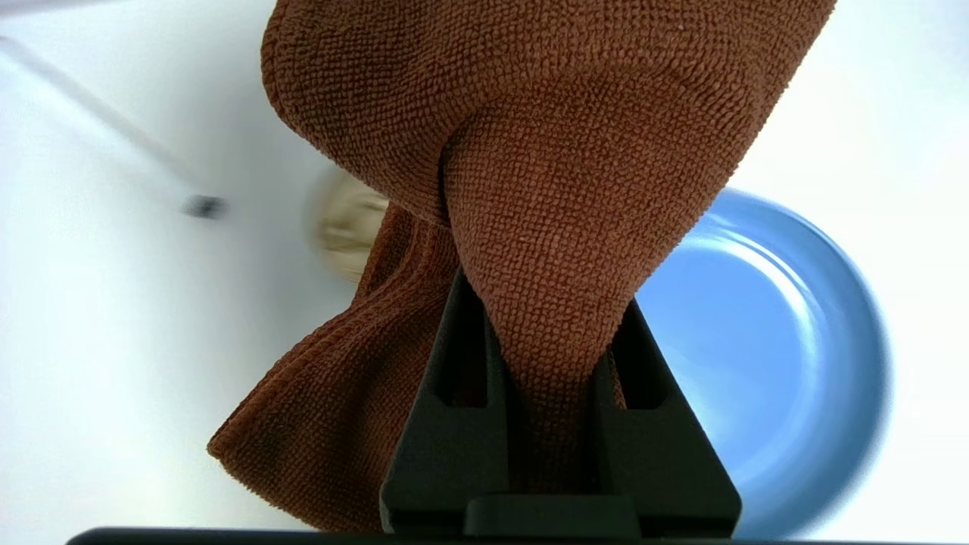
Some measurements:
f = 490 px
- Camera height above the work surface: 0.29 m.
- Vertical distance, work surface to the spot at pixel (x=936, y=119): 0.00 m.
